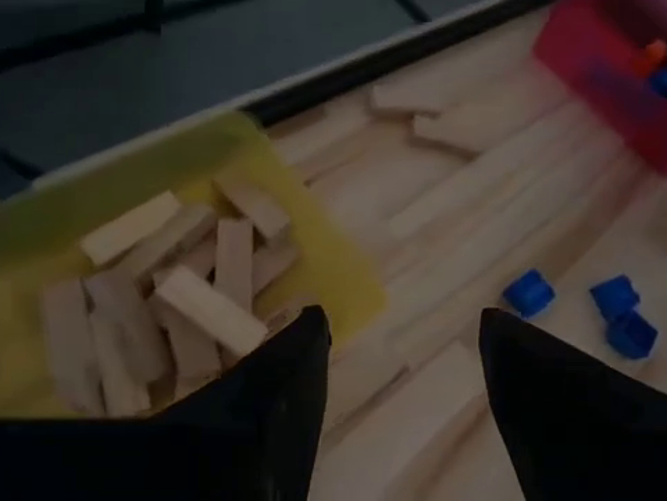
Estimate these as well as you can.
Query: Going sideways, which direction moves the gripper toward the small blue brick at column 527, row 294: right or left?
Result: Right.
Query: Based on this photo, does the tan wooden block at column 74, row 368 appear left of the end effector? Yes or no?
Result: Yes.
